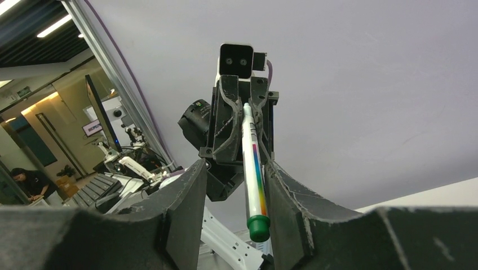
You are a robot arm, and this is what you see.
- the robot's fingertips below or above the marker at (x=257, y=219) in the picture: Above.
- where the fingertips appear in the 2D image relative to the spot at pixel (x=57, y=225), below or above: Above.
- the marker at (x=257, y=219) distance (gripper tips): 0.05 m.
